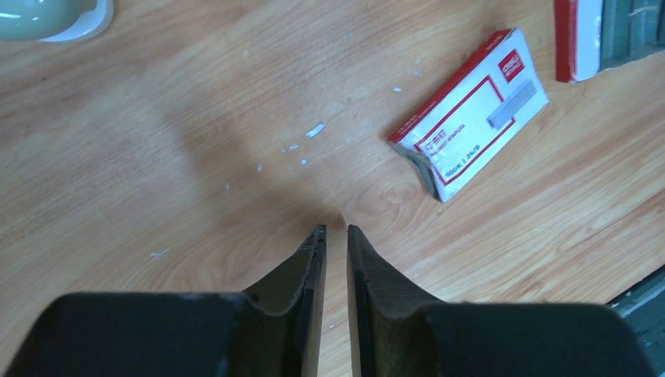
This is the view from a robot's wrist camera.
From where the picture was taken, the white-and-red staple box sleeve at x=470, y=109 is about 14.1 centimetres away.
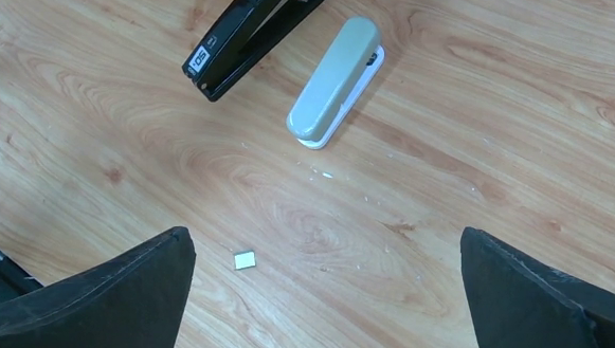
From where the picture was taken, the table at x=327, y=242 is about 36.0 centimetres away.
